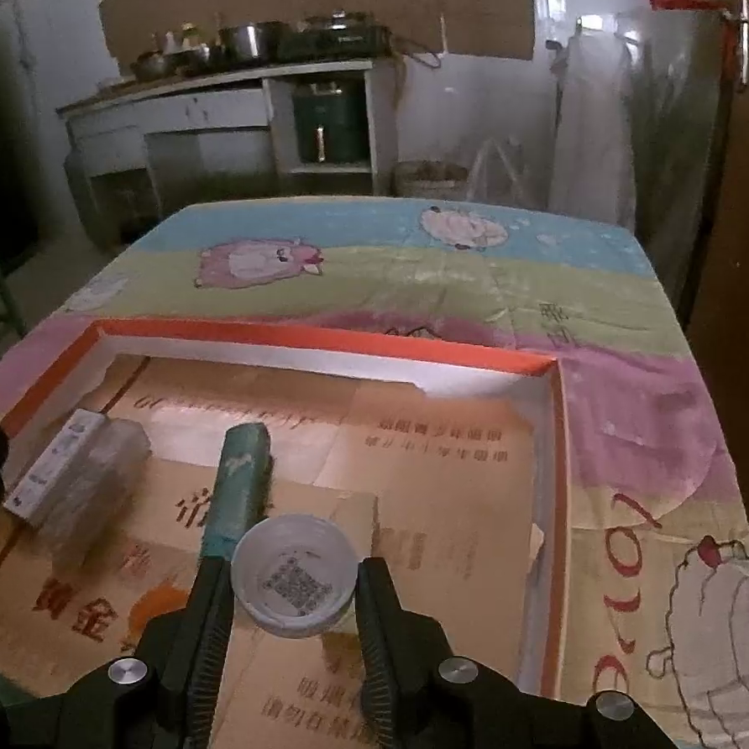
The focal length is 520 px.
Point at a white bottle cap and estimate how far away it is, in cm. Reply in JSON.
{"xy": [295, 565], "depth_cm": 12.1}
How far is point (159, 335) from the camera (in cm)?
33.0
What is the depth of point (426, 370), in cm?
27.8
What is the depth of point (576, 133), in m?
0.996
